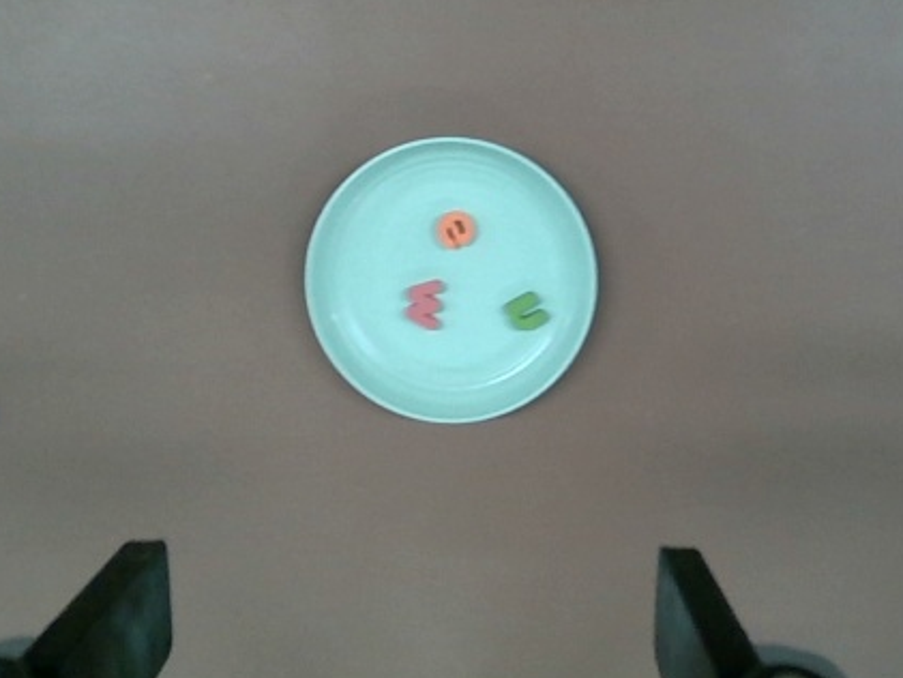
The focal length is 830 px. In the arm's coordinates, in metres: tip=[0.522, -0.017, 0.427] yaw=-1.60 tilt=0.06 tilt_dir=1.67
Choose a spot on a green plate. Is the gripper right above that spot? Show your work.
Green plate: pixel (357, 331)
Spot straight below the gripper: (488, 273)
Error right in the picture ≈ -0.094 m
Error up in the picture ≈ -0.041 m
Picture right, in the arm's axes = (cos(yaw), sin(yaw)) = (cos(-1.60), sin(-1.60)) = (-0.029, -1.000)
Picture up, in the arm's axes = (-sin(yaw), cos(yaw)) = (1.000, -0.029)
Move = error right × picture right + error up × picture up = -0.094 × (-0.029, -1.000) + (-0.041) × (1.000, -0.029) = (-0.038, 0.095) m
Target = tip + move = (0.522, -0.017) + (-0.038, 0.095) = (0.484, 0.078) m
Length of the move = √((-0.038)² + 0.095²) = 0.102 m
Lined up (within 0.02 m)? 0.102 ≥ 0.02, so no
